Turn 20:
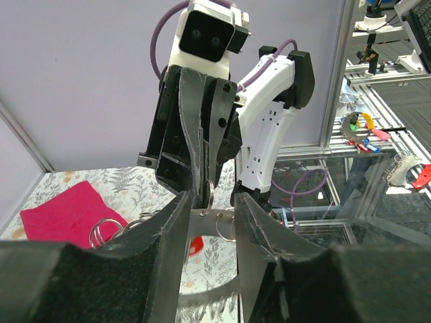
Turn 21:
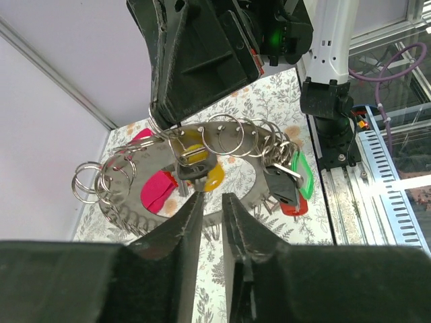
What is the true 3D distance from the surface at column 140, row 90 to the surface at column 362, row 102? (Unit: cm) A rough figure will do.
69 cm
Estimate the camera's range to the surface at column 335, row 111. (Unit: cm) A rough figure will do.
48 cm
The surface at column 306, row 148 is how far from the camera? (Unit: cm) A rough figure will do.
59 cm
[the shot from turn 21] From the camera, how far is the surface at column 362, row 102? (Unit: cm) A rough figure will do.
60 cm
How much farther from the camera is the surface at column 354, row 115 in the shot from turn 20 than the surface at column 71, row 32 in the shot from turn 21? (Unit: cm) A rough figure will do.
19 cm
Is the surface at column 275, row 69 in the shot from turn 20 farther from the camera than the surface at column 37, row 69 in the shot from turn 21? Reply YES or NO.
NO
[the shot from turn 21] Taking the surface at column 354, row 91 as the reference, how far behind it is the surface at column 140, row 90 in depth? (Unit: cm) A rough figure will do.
28 cm
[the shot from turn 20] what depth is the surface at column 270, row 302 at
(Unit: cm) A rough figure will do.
6 cm
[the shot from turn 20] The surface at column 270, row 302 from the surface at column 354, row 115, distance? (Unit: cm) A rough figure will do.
102 cm
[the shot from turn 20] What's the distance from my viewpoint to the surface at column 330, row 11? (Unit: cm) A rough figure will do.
62 cm
